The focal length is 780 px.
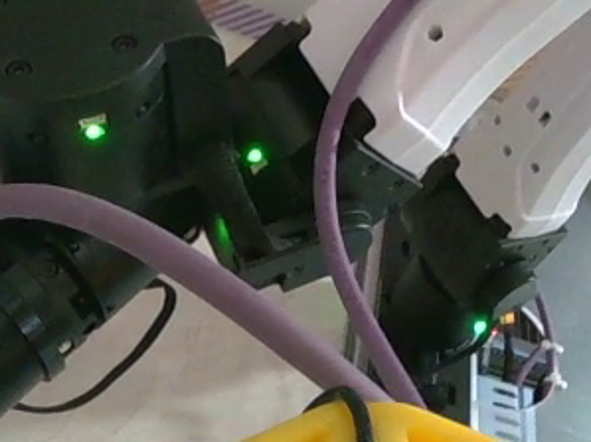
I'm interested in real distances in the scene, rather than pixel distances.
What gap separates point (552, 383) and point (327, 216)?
1.166ft

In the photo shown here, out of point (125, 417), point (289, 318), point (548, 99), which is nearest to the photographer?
point (289, 318)

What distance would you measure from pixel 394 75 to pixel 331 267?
0.068m

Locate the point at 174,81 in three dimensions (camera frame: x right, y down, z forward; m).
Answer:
(-0.033, -0.039, 0.217)

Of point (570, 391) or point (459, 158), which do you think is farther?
point (570, 391)

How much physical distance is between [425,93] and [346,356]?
0.942 ft

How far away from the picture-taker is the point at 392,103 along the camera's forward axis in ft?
0.861

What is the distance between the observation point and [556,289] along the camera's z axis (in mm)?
615

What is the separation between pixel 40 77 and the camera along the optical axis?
197mm

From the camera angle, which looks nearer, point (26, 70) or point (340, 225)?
point (26, 70)

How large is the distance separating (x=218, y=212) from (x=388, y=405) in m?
0.174

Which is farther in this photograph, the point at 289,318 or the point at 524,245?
the point at 524,245

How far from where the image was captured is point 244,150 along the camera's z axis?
0.928ft

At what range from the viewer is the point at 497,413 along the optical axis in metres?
0.524

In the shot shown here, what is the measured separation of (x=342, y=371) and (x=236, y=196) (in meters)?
0.120

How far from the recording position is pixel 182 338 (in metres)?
0.488

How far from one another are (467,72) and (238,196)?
0.091 m

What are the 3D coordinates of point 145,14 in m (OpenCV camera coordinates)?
(-0.041, -0.056, 0.211)

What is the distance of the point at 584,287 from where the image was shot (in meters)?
0.625

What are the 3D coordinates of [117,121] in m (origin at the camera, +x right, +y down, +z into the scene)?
(-0.046, -0.026, 0.207)

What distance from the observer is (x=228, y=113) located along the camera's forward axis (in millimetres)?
239

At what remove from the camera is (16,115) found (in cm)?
19.6

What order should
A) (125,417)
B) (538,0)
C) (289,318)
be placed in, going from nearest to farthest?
(289,318)
(538,0)
(125,417)
